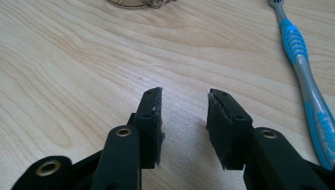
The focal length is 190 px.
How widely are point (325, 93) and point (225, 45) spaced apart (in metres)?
0.078

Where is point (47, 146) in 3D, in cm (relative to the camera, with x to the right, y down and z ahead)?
(-7.0, 3.0, 10.7)

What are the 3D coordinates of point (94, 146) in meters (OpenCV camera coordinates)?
(-0.042, 0.030, 0.107)

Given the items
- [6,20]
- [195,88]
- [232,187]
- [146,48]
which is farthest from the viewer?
[6,20]

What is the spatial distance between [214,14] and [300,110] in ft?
0.357

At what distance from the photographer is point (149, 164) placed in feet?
0.252

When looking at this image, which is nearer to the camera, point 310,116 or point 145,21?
point 310,116

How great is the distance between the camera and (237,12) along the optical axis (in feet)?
0.569

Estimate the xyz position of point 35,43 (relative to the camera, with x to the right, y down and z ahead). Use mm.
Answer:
(-109, -42, 153)

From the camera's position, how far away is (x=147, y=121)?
2.79 inches

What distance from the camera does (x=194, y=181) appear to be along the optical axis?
0.316 feet

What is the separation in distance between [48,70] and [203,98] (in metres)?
0.116

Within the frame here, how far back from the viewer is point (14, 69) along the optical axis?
139 millimetres

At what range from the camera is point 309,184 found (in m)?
0.047

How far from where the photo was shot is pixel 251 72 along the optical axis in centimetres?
13.5

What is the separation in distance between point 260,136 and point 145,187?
6.3cm

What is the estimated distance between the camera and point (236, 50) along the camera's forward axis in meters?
0.147

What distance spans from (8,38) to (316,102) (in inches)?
9.23

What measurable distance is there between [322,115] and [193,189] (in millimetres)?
84

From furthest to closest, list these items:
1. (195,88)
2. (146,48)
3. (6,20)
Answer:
(6,20), (146,48), (195,88)

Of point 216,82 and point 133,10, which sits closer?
point 216,82

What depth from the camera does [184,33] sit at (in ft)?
0.519

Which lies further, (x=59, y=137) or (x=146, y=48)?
(x=146, y=48)
